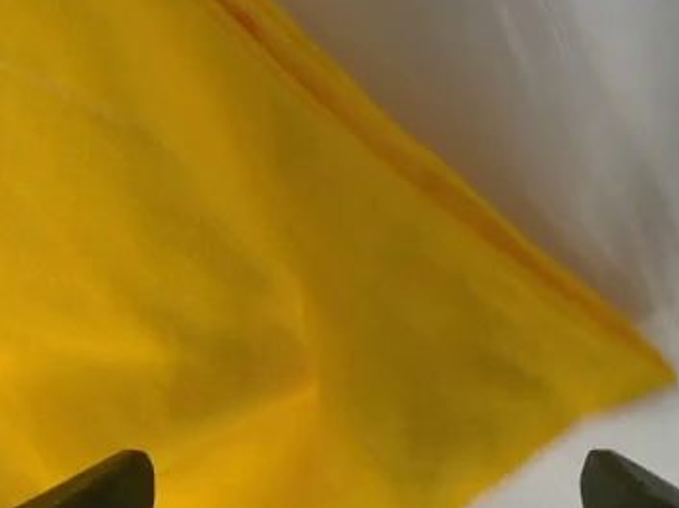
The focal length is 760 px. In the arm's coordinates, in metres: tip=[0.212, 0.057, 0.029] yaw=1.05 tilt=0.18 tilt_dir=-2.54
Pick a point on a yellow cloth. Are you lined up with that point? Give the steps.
Yellow cloth: at (91, 214)
Spot straight below the gripper: (380, 390)
Offset right in the image ~ -0.055 m
Offset up in the image ~ 0.039 m
Image right, in the arm's axes = (cos(yaw), sin(yaw)) = (cos(1.05), sin(1.05)) = (0.498, 0.867)
Image up, in the arm's axes = (-sin(yaw), cos(yaw)) = (-0.867, 0.498)
Move = offset right * image right + offset up * image up = -0.055 * (0.498, 0.867) + 0.039 * (-0.867, 0.498) = (-0.061, -0.028) m
New position = tip + move = (0.212, 0.057) + (-0.061, -0.028) = (0.151, 0.029) m
Length of the move = sqrt((-0.061)**2 + (-0.028)**2) = 0.067 m
Lined up (within 0.02 m)? 0.067 >= 0.02, so no
